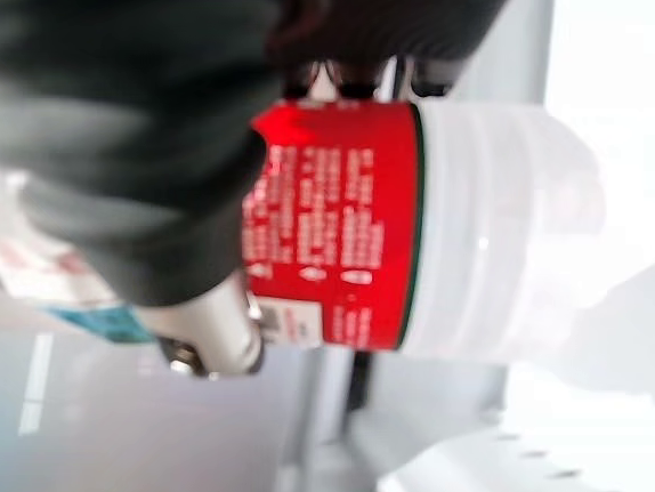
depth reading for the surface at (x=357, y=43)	71 millimetres
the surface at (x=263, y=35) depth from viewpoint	50 millimetres
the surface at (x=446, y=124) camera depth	97 millimetres
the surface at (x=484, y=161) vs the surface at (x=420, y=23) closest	the surface at (x=420, y=23)
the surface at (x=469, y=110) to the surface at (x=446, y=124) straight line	10 millimetres
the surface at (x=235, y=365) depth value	94 millimetres
